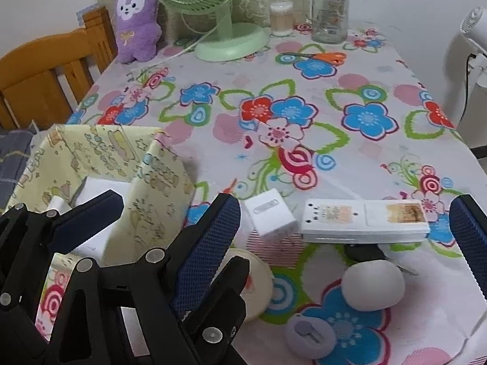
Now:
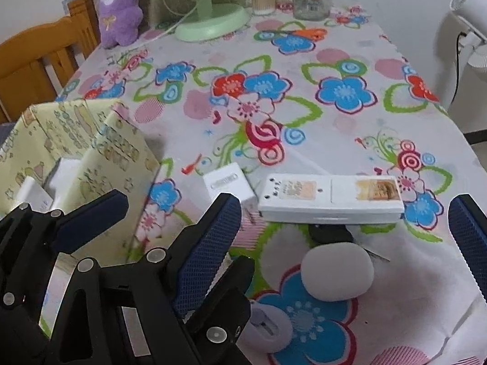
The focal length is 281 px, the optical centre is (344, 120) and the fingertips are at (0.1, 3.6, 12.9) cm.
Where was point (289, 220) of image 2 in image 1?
[327, 241]
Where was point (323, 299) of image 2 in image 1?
[360, 309]
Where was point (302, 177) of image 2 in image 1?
[337, 202]
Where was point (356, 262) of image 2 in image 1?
[389, 277]
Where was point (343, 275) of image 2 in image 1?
[378, 288]
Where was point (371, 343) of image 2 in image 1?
[403, 346]
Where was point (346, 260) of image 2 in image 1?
[380, 275]
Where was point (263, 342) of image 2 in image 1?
[308, 350]
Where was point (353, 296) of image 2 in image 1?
[386, 306]
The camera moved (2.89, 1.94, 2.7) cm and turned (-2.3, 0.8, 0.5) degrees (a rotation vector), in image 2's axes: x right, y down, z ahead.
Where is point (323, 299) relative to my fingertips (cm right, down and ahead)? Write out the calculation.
Match in image 1: (360, 309)
Lens distortion: too large to triangulate
Estimated depth: about 17.3 cm
Right of the camera: about -1.5 cm
Down from the camera: about 12.9 cm
From the fingertips = (right, down, depth) - fingertips = (-1.5, 12.9, 17.3) - (0.1, 3.6, 12.9) = (-1.6, 9.3, 4.4) cm
Between the fingers? no
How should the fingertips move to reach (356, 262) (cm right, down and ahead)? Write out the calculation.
Match in image 1: (389, 277)
Lens distortion: too large to triangulate
Estimated depth: about 19.4 cm
Right of the camera: about 1.0 cm
Down from the camera: about 10.8 cm
From the fingertips = (right, down, depth) - fingertips = (1.0, 10.8, 19.4) - (0.1, 3.6, 12.9) = (0.9, 7.2, 6.5) cm
Between the fingers? no
